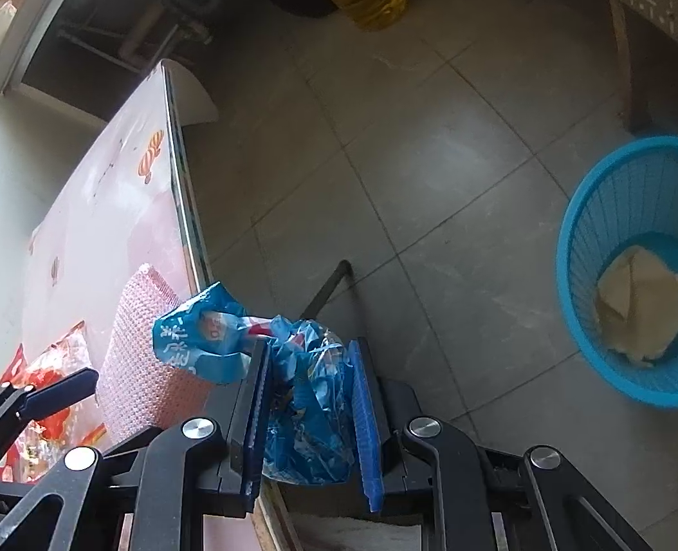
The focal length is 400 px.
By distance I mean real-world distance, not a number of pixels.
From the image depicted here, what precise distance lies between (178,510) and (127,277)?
1.004 feet

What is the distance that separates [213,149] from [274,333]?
1155 millimetres

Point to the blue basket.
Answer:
[668, 272]

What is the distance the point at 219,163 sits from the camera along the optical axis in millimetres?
1114

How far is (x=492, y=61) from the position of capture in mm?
648

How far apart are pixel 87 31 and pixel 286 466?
5.328 feet

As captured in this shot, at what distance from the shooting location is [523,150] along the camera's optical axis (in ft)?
1.94

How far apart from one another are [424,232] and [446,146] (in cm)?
16.5

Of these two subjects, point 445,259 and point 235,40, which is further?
point 235,40

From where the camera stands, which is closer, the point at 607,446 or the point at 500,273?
the point at 607,446

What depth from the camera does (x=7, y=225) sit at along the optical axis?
0.67 m

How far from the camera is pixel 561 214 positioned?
0.54 metres

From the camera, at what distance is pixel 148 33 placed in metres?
1.18

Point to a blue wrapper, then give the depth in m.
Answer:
[298, 401], 0.114 m

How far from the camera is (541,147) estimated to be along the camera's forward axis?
569 millimetres

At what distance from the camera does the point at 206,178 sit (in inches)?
44.88

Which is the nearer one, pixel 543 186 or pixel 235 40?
pixel 543 186

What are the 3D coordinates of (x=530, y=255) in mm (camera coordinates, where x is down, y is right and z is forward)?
(-28, 291, 558)

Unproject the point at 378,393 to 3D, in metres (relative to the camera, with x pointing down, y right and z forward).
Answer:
(0.028, 0.009, 0.090)
